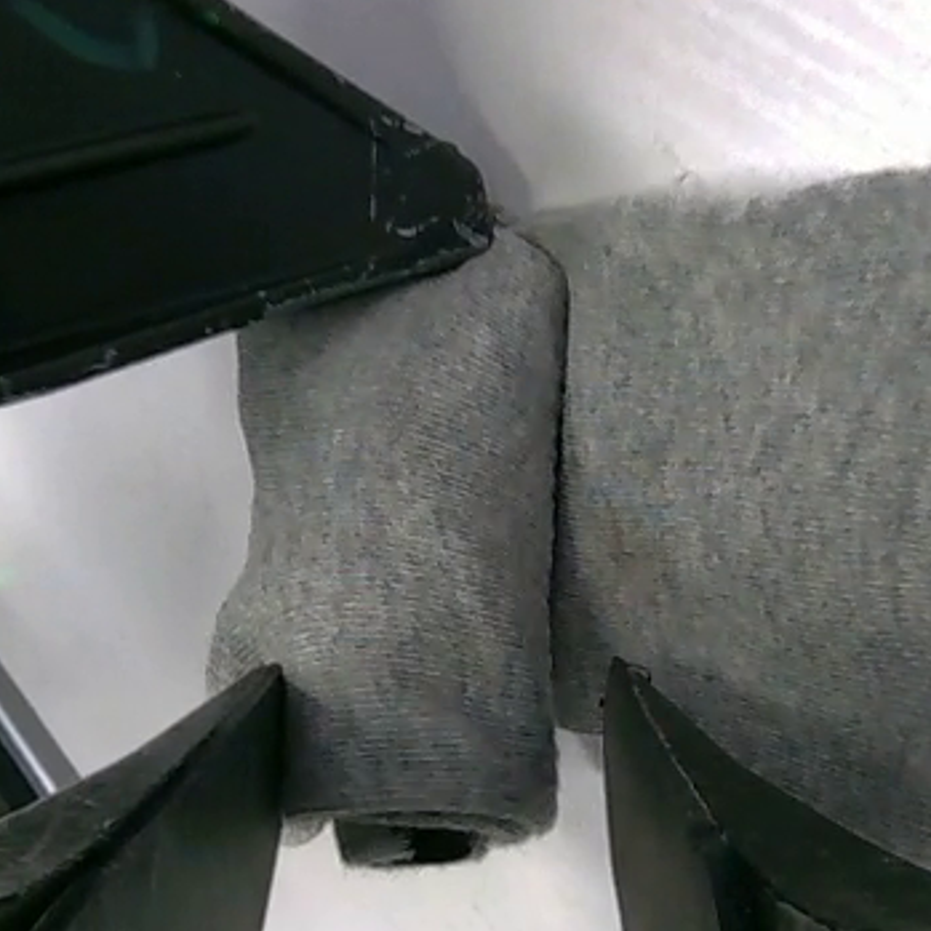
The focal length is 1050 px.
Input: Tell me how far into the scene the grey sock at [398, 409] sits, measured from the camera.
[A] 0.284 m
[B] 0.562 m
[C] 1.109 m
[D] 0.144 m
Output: D
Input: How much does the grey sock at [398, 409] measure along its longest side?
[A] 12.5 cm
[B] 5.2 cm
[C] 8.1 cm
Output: C
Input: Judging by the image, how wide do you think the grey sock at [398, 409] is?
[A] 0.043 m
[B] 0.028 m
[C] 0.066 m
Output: A
